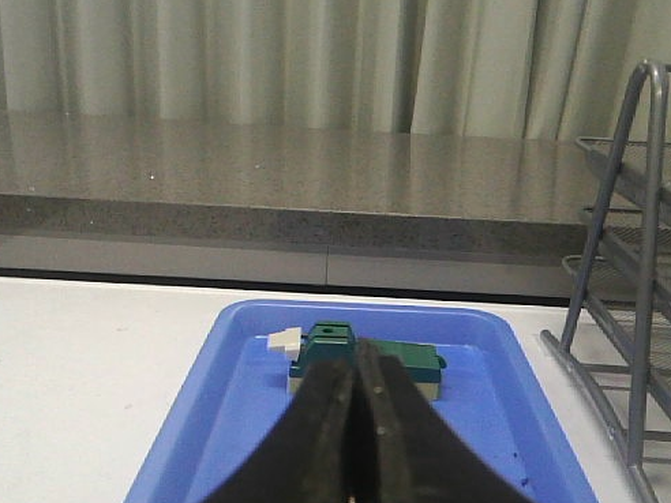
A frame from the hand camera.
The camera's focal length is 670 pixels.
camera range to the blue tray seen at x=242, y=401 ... 20.3 inches.
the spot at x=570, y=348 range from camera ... 24.1 inches.
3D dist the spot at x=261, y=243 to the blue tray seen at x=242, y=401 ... 9.6 inches.
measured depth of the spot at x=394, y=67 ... 48.5 inches.
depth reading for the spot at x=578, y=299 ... 22.3 inches.
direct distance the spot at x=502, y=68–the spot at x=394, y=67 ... 7.7 inches.
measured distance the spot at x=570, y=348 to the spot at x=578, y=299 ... 2.6 inches.
